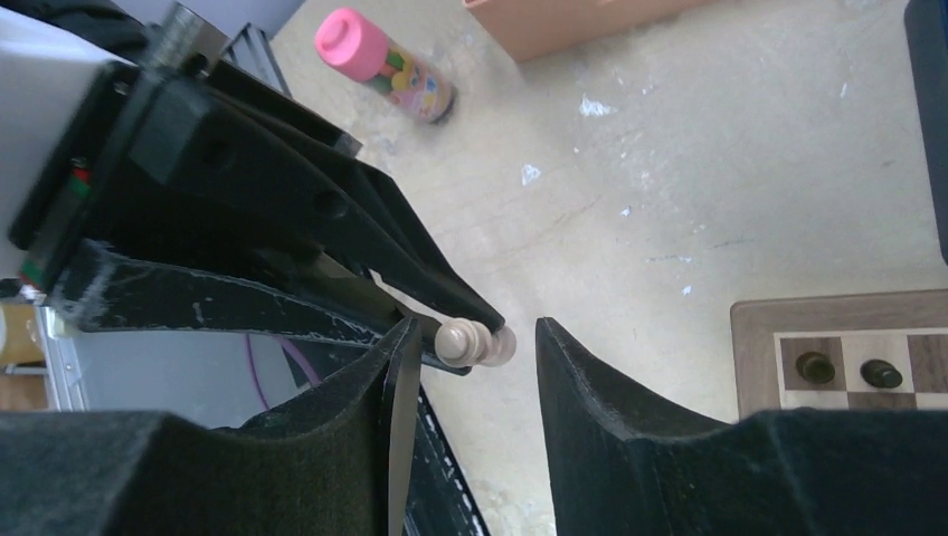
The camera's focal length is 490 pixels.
Please say whether the chessboard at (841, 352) lies to the right of the robot's hand. (Y/N) Answer: Y.
Tell me how much farther the gripper must advance to line up with the chessboard. Use a full sentence. Answer: To be level with the chessboard, the gripper must still advance 5.5 centimeters.
